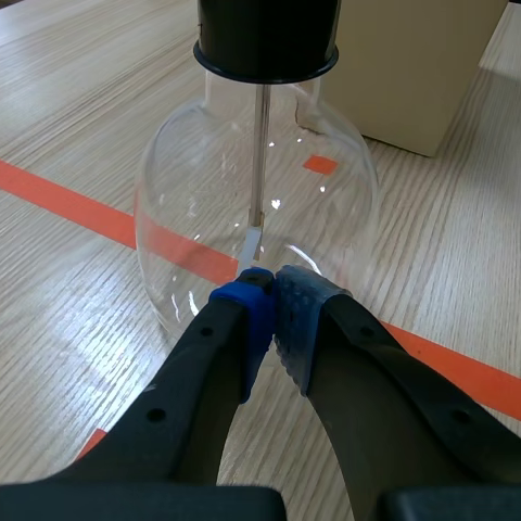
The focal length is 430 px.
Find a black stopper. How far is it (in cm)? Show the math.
Pixel: (253, 40)
Edge pixels: (198, 41), (333, 41)
Size in the image = 333 - 198 = 135 px
Physical size ~ 3.5 cm
Depth = focal length * physical size / size in the image = 430 * 3.5 / 135 = 11.1 cm
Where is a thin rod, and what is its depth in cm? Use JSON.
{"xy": [263, 97], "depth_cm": 11.2}
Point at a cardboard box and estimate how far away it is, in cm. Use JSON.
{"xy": [409, 54], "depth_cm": 25.0}
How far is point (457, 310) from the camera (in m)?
0.205
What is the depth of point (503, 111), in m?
0.334
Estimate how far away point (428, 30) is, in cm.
23.8
